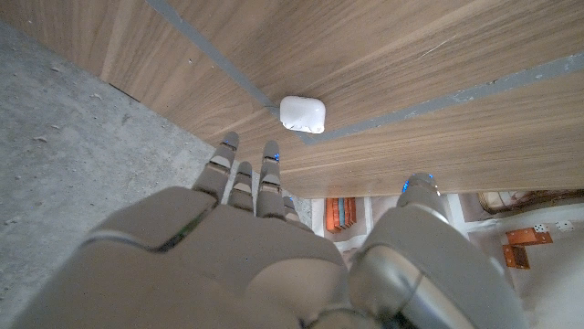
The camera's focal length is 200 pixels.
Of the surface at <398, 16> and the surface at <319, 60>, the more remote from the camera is the surface at <319, 60>.
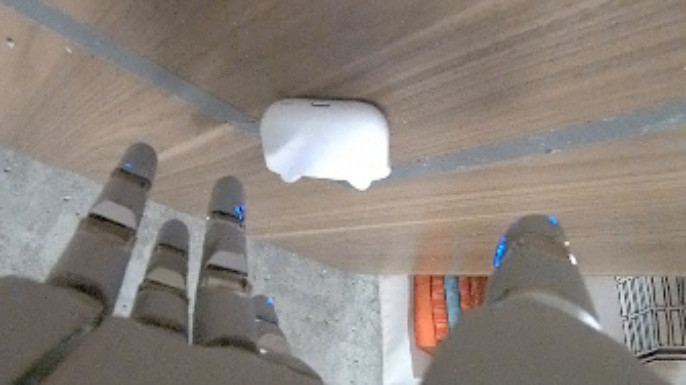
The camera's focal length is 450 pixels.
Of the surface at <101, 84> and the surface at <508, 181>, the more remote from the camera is the surface at <508, 181>.
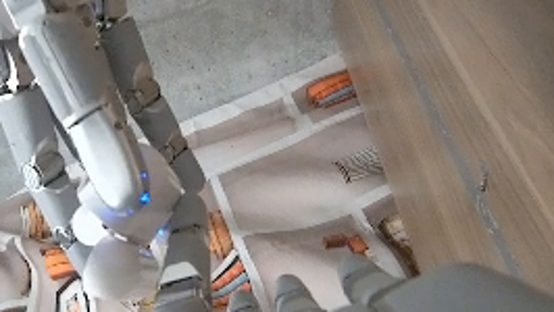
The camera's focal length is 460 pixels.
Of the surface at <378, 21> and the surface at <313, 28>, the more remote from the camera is the surface at <313, 28>.
